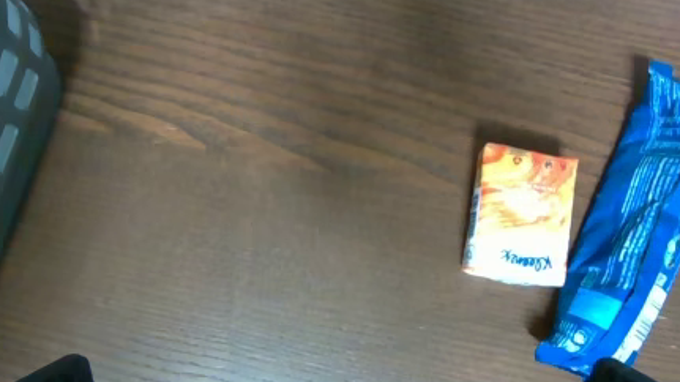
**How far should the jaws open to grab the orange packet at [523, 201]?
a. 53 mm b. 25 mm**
a.

